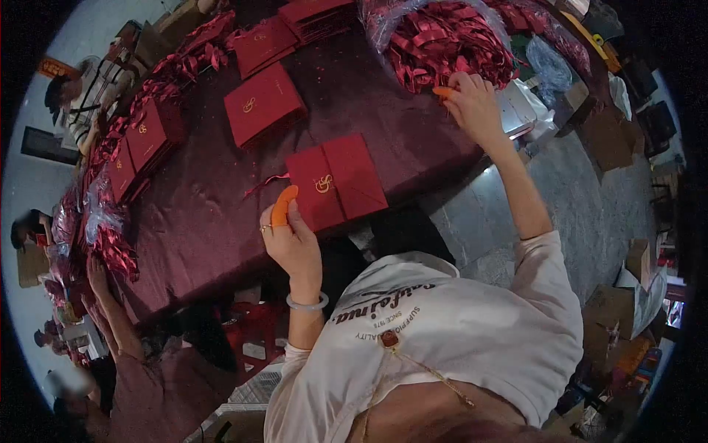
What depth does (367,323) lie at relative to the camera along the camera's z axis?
10.44 inches

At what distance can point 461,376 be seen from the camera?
14.9 centimetres

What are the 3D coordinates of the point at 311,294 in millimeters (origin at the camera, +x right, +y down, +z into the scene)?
(-52, 100, 314)

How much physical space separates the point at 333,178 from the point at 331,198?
0.033 m

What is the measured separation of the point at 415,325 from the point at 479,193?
1.081m

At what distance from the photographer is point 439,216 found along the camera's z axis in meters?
1.098

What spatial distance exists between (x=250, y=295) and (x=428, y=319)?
0.972 meters

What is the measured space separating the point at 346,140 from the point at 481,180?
1.020 m

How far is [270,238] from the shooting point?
27.1 centimetres

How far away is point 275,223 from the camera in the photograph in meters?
0.270

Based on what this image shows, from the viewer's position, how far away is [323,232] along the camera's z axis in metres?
0.857

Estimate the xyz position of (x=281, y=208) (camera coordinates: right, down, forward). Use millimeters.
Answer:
(-82, -22, 273)

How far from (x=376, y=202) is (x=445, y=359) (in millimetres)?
257

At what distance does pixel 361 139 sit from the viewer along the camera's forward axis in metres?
0.372

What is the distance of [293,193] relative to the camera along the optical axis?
28.7 cm

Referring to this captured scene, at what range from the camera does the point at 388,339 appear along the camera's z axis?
0.785 ft

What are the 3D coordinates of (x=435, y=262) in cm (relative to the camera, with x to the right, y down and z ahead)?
(20.5, 8.7, 49.5)

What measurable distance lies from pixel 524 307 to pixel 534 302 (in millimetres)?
18
